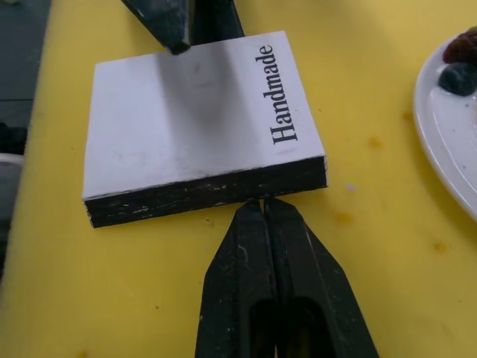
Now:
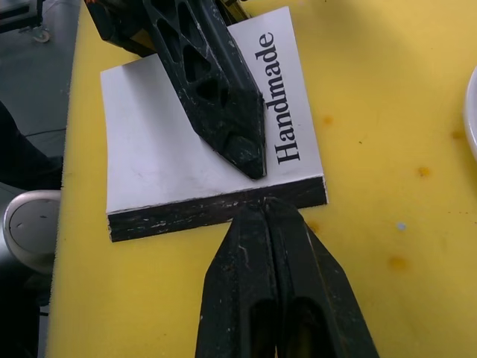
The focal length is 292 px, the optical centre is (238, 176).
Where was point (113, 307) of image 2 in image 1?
[75, 244]
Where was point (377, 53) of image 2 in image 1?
[346, 38]
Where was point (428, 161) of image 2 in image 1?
[380, 135]
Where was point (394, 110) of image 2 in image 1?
[356, 89]
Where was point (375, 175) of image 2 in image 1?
[332, 143]
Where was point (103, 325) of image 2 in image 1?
[64, 260]
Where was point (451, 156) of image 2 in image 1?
[399, 133]
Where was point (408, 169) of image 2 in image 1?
[361, 141]
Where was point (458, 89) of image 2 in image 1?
[412, 78]
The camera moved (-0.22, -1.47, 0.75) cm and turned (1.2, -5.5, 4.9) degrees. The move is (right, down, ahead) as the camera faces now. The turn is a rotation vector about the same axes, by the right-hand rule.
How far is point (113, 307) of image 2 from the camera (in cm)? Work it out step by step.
Same point in image 1: (75, 244)
Lens distortion: small
Corrected for the turn = (75, 244) rotated by (-1.2, 5.5, -4.9) degrees = (115, 259)
Disparity in y = 259 - 307 = -48 px
Pixels from centre = 259 - 176 = 83 px
Depth = (focal length · move down - pixels from centre · move ahead) / disparity = (292 · (-1.47) - 83 · 0.75) / (-48) = (-429.24 - 62.25) / (-48) = -491.49 / (-48) = 10.2 cm
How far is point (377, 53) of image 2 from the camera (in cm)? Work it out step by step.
Same point in image 1: (346, 38)
Lens distortion: small
Corrected for the turn = (346, 38) rotated by (-1.2, 5.5, -4.9) degrees = (365, 30)
Disparity in y = 30 - 53 = -23 px
Pixels from centre = 30 - 176 = -146 px
Depth = (focal length · move down - pixels from centre · move ahead) / disparity = (292 · (-1.47) - (-146) · 0.75) / (-23) = (-429.24 - (-109.5)) / (-23) = -319.74 / (-23) = 13.9 cm
